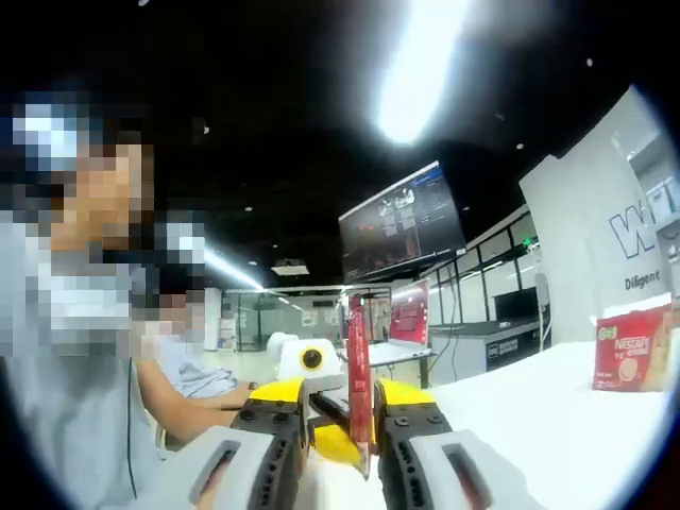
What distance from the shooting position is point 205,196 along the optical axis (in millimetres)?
2545

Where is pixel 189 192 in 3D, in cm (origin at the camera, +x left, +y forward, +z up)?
(207.8, 240.2, 114.0)

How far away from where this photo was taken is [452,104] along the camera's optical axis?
4.601 feet

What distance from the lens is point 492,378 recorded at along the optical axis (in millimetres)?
579

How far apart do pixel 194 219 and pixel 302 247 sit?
2112mm

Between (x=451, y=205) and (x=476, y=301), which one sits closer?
(x=451, y=205)

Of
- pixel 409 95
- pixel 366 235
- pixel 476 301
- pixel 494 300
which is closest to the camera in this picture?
pixel 366 235

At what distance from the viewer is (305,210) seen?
10.475 ft

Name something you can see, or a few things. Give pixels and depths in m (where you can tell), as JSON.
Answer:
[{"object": "red coffee stick pouch", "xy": [357, 372], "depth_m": 0.145}, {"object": "large dark monitor", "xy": [404, 218], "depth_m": 0.805}, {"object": "white desk", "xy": [531, 414]}]

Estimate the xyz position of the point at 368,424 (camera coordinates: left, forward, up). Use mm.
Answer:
(-19, 133, -105)

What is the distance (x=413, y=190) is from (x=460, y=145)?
1867 millimetres

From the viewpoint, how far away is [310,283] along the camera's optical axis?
215.61 inches

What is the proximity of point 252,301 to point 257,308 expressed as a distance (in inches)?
8.49

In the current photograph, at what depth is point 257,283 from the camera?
5137 millimetres

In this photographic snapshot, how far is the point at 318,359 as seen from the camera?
244mm

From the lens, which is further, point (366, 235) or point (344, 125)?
point (344, 125)

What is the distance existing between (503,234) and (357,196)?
9.334ft

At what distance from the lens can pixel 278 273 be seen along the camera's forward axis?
520.9cm
